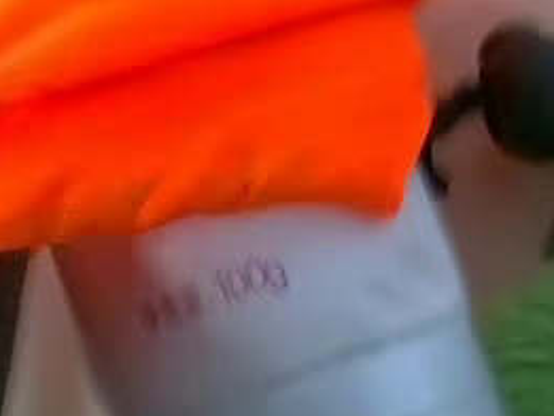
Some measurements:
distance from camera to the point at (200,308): 3.2 inches
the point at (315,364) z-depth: 3.2 inches
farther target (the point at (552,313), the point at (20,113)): the point at (552,313)
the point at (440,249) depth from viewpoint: 3.4 inches
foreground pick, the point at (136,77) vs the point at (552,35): the point at (136,77)
